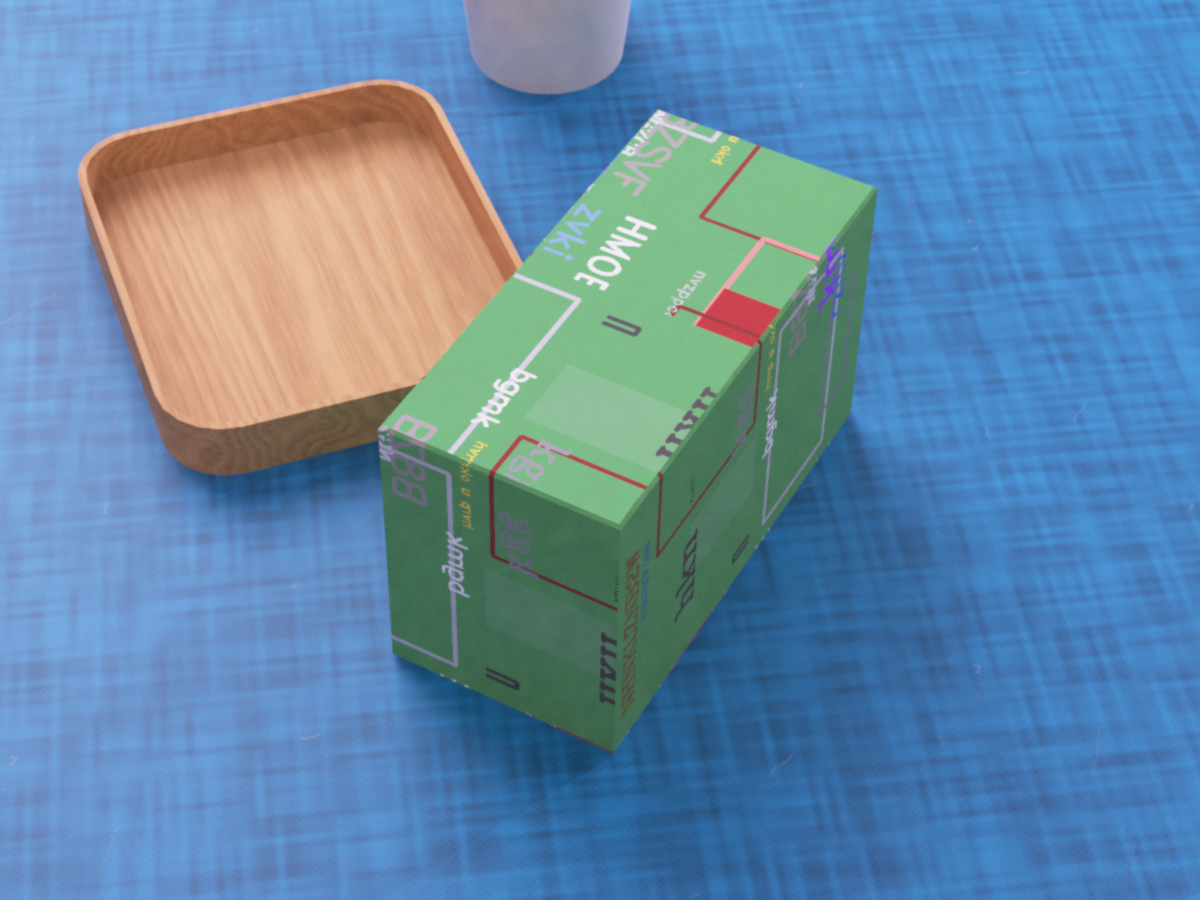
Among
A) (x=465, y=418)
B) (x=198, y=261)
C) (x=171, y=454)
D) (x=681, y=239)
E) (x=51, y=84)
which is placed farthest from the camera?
(x=51, y=84)

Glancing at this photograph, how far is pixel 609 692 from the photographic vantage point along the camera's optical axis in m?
0.580

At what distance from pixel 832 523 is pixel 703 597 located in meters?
0.050

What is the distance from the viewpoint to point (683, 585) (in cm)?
59.6

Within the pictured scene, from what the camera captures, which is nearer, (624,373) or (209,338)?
(624,373)

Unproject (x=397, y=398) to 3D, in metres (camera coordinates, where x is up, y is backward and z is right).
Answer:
(0.013, -0.657, -0.051)

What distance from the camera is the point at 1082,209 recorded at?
0.734 m

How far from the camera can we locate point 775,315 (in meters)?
0.587

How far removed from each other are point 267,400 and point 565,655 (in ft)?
0.439

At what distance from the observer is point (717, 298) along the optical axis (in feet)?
1.936

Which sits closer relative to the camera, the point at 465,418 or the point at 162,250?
the point at 465,418

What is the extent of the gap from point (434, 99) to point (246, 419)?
136 millimetres

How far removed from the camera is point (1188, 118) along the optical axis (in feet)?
2.505

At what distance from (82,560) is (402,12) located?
0.236m

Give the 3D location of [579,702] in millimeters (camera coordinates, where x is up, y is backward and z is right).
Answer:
(-57, -589, -5)

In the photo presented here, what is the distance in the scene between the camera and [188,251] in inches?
27.97

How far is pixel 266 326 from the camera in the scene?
2.264 ft
